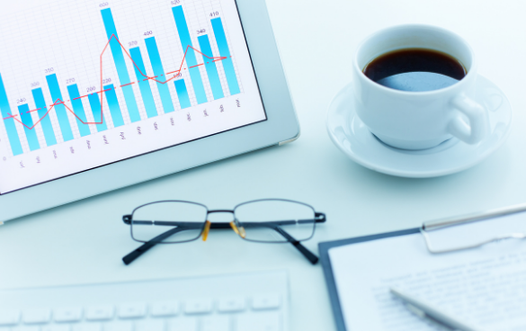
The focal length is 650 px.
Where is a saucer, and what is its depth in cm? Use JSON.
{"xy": [418, 159], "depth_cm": 47.4}
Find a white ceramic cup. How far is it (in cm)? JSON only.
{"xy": [419, 107], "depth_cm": 43.7}
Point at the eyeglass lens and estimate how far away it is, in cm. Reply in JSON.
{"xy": [276, 220], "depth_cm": 47.2}
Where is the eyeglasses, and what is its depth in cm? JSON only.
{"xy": [243, 224], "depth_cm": 46.9}
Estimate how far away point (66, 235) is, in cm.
48.7
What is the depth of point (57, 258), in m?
0.471
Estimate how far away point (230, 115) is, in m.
0.502
